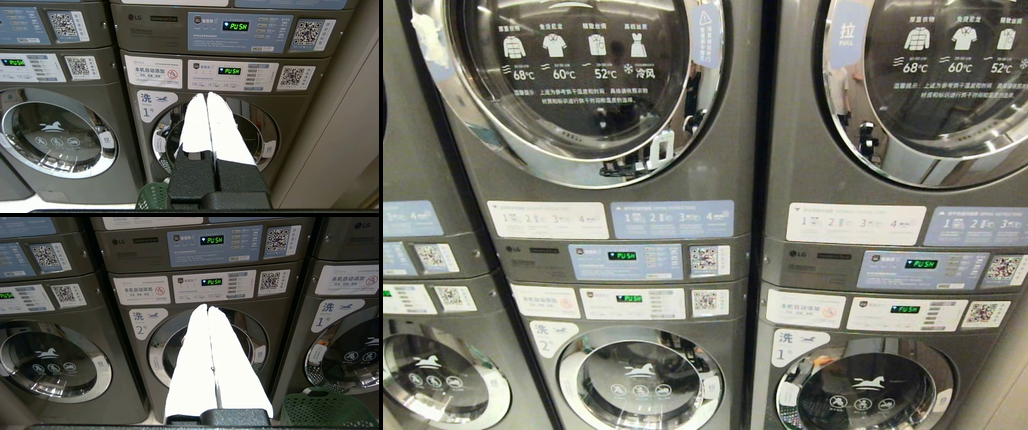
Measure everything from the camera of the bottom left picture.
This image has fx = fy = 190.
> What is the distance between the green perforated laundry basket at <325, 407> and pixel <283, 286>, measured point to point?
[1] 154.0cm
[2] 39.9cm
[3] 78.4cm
3
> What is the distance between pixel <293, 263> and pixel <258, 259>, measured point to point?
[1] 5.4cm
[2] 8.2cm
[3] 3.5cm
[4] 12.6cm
4
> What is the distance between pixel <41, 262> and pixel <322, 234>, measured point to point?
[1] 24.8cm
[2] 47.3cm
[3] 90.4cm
3
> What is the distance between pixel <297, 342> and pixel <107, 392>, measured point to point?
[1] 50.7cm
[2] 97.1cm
2
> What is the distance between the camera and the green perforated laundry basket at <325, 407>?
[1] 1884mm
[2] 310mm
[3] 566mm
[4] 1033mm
4
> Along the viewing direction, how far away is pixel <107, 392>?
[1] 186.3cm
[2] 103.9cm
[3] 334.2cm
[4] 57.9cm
2
